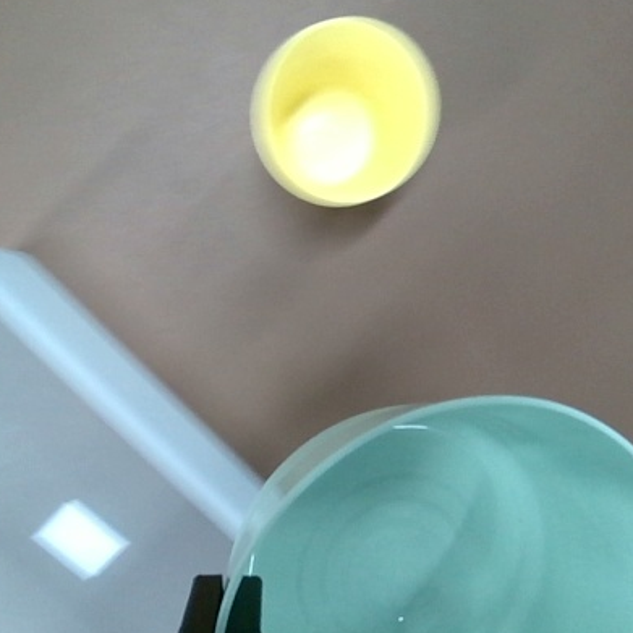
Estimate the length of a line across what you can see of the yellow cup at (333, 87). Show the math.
Physical size: about 7.8 cm
Edge pixels: (304, 29), (386, 193)
Size in the image = sqrt((386 - 304)^2 + (193 - 29)^2) = 183 px
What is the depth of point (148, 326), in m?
0.374
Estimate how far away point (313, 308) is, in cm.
37.3
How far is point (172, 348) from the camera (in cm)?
37.7
